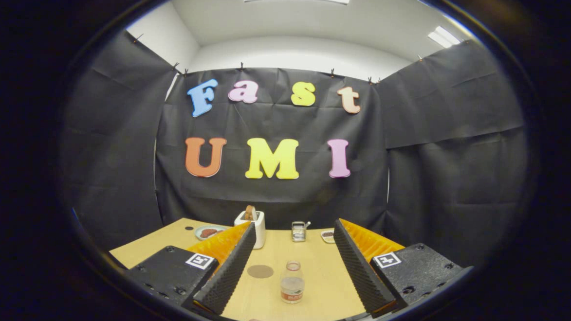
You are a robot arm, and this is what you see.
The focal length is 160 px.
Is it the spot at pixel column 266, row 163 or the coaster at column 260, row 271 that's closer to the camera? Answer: The coaster at column 260, row 271 is in front.
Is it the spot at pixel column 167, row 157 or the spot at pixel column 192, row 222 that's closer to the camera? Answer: The spot at pixel column 192, row 222 is in front.
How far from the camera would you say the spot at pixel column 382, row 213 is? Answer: The depth is 39.9 inches.
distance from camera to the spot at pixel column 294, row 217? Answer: About 38.7 inches.
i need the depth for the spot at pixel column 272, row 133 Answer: It's about 42.6 inches away.
